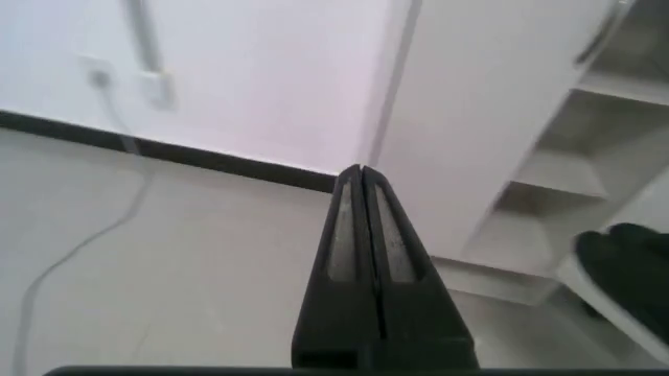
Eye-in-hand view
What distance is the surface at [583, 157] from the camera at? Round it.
67 centimetres
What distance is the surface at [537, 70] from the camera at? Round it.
42 centimetres
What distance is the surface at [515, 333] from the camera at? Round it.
75 centimetres
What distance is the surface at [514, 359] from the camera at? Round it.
71 centimetres
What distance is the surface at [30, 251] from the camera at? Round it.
74 centimetres
